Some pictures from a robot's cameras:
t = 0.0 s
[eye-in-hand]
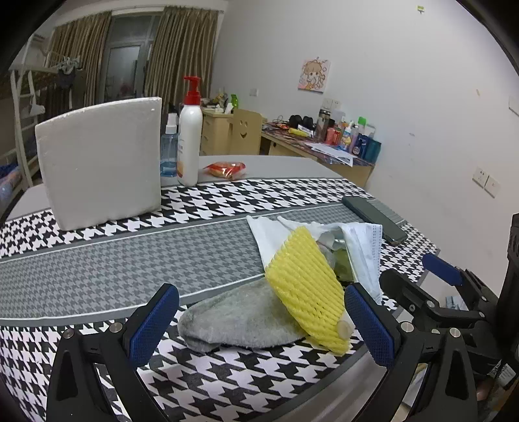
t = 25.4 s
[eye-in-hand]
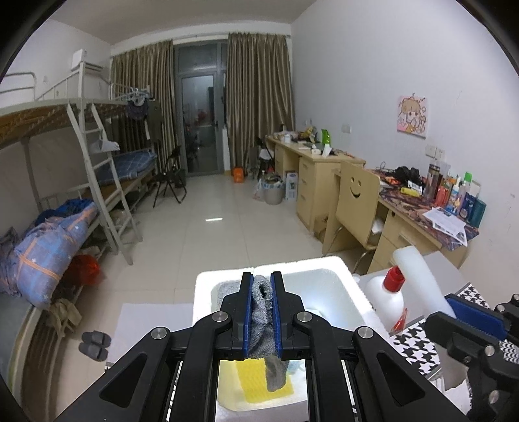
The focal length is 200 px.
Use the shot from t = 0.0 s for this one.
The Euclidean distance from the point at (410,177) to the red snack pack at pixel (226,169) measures 1059 millimeters.
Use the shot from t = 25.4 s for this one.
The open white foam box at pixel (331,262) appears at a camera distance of 236 millimeters.
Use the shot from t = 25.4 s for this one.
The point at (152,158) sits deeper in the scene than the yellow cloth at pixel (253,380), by 2559 millimeters.
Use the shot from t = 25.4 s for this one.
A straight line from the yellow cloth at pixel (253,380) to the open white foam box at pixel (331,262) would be 195 millimeters long.
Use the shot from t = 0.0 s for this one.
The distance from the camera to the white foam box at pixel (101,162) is 174 millimeters.
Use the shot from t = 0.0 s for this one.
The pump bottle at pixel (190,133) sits 291 millimeters from the camera.
